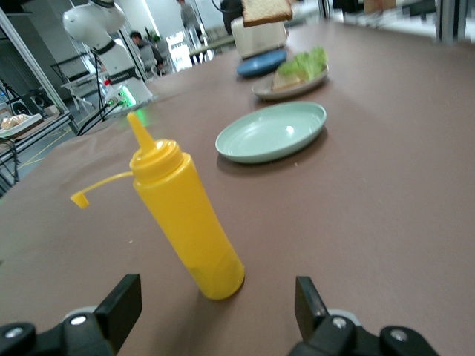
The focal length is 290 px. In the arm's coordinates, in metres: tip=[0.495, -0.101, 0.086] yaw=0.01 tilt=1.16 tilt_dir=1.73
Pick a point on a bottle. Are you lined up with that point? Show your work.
Bottle: at (167, 182)
Where the gripper would land if lowered vertically: below the image
Offset right in the image ≈ -0.025 m
Offset up in the image ≈ 0.059 m
Image right, in the arm's axes = (cos(yaw), sin(yaw)) = (cos(0.01), sin(0.01)) = (1.000, 0.010)
Image up, in the arm's axes = (-sin(yaw), cos(yaw)) = (-0.010, 1.000)
Move = offset right × image right + offset up × image up = -0.025 × (1.000, 0.010) + 0.059 × (-0.010, 1.000) = (-0.026, 0.059) m
Goal = tip + move = (0.495, -0.101) + (-0.026, 0.059) = (0.469, -0.042) m
Length of the move = √((-0.026)² + 0.059²) = 0.064 m
Lined up (within 0.02 m)? 0.064 ≥ 0.02, so no
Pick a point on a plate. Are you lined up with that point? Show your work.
Plate: at (272, 133)
Where the gripper would land if lowered vertically: below the image
Offset right in the image ≈ 0.050 m
Offset up in the image ≈ 0.382 m
Image right, in the arm's axes = (cos(yaw), sin(yaw)) = (cos(0.01), sin(0.01)) = (1.000, 0.010)
Image up, in the arm's axes = (-sin(yaw), cos(yaw)) = (-0.010, 1.000)
Move = offset right × image right + offset up × image up = 0.050 × (1.000, 0.010) + 0.382 × (-0.010, 1.000) = (0.046, 0.383) m
Goal = tip + move = (0.495, -0.101) + (0.046, 0.383) = (0.541, 0.282) m
Length of the move = √(0.046² + 0.383²) = 0.386 m
Lined up (within 0.02 m)? 0.386 ≥ 0.02, so no
